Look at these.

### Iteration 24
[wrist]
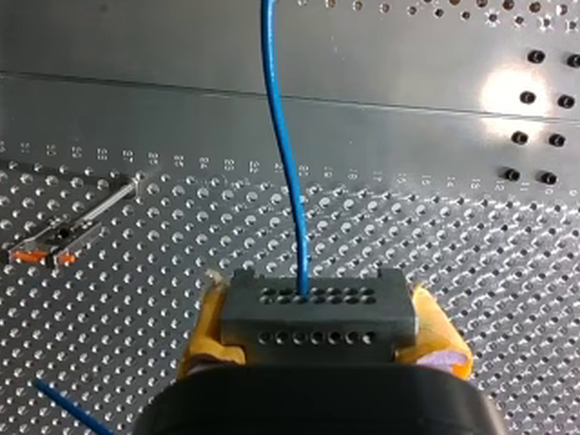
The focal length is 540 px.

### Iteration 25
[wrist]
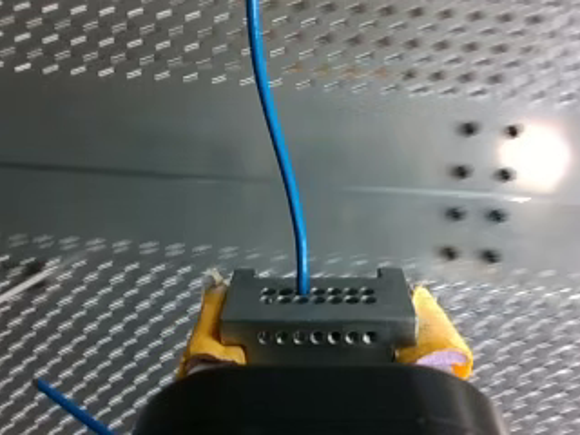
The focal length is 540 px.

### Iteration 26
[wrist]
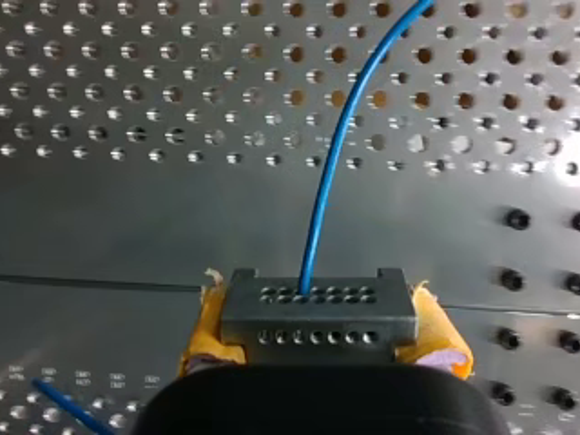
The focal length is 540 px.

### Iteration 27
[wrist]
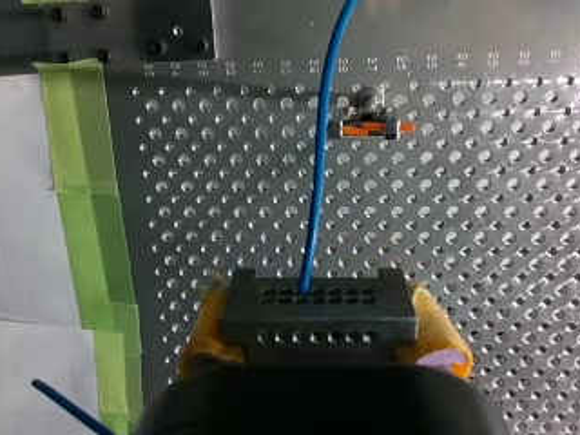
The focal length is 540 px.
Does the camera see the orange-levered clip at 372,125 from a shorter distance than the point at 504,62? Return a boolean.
true
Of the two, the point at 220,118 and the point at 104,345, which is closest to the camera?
point at 220,118
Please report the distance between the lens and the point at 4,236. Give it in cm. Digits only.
45.6
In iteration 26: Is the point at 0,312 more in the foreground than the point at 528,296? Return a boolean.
false
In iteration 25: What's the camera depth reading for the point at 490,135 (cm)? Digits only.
38.4
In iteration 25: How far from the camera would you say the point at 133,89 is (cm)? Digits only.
39.5
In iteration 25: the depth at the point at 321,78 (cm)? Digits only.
38.5
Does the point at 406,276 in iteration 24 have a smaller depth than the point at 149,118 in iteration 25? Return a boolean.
false
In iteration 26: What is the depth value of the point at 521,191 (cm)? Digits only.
25.7
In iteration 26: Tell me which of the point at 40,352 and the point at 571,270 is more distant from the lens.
point at 40,352
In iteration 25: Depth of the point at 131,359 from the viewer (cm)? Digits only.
43.3
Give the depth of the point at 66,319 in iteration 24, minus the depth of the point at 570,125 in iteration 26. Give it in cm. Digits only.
23.4
